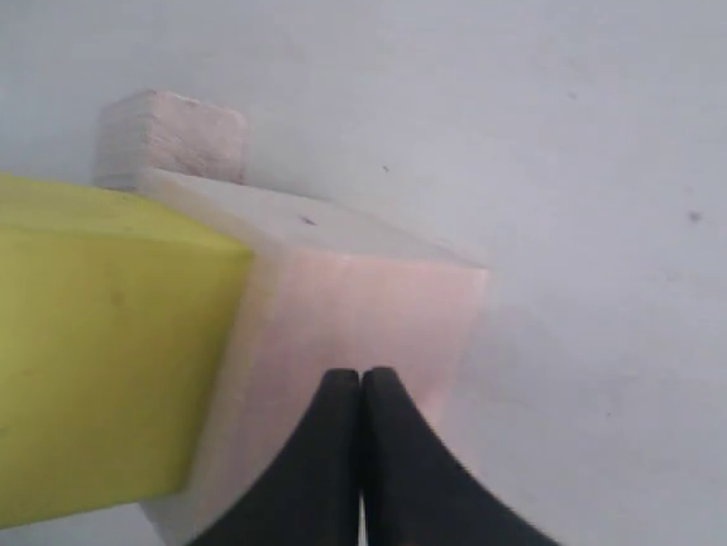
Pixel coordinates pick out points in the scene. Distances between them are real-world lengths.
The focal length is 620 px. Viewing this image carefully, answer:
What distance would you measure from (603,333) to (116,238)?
12.1 cm

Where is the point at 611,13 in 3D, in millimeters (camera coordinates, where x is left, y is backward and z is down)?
(-68, -171, -72)

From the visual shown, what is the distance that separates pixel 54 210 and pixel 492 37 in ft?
0.46

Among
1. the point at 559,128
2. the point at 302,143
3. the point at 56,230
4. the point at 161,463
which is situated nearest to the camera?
the point at 56,230

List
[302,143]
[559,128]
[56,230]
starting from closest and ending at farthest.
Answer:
[56,230] → [559,128] → [302,143]

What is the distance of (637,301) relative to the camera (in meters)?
0.16

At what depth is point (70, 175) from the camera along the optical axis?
1.447ft

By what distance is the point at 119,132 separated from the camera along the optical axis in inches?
10.70

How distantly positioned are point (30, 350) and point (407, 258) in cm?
9.5

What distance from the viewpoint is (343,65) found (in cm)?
24.7

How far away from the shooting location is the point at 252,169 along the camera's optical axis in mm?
285

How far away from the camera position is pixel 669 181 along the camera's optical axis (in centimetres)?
15.7

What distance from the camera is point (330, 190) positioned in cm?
24.6

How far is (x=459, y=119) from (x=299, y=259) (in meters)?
0.09

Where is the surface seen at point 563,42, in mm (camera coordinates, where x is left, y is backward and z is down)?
(-58, -180, -67)

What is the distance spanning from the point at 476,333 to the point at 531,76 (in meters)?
0.08

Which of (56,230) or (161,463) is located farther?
(161,463)

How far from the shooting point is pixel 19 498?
12.2cm

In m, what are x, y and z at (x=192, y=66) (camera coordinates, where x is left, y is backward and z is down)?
(0.092, -0.331, -0.111)

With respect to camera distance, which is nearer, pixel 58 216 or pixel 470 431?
pixel 58 216

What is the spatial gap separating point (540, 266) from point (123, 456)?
118 millimetres

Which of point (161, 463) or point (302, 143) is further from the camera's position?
point (302, 143)

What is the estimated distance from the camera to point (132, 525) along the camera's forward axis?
0.34 meters
